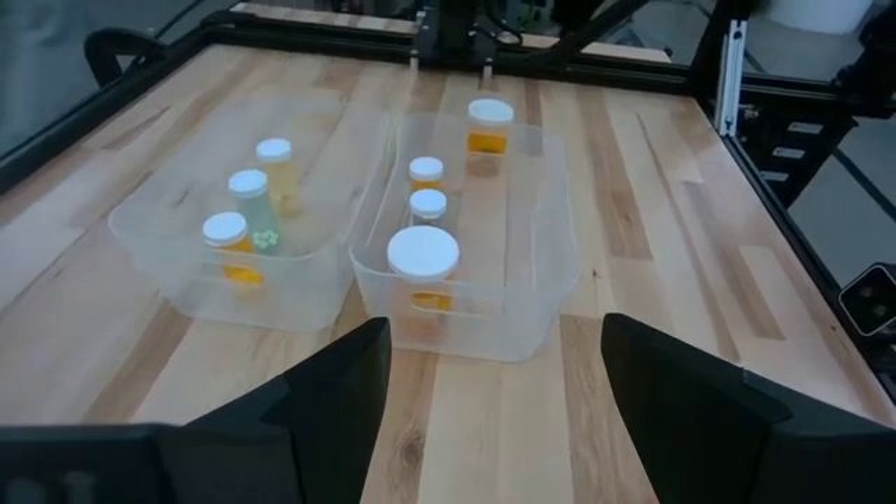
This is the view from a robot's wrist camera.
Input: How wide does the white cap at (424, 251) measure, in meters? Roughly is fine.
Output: 0.04 m
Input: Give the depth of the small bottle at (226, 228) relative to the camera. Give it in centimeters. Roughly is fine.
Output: 29 cm
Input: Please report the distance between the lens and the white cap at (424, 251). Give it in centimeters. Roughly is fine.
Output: 29 cm
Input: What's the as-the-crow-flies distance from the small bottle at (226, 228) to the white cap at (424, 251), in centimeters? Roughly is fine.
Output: 13 cm
